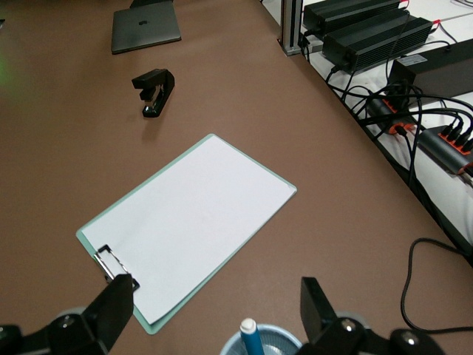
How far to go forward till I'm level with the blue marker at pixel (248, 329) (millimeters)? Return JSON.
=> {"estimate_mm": 81}
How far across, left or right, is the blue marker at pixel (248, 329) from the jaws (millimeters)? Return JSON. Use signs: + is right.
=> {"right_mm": 21}
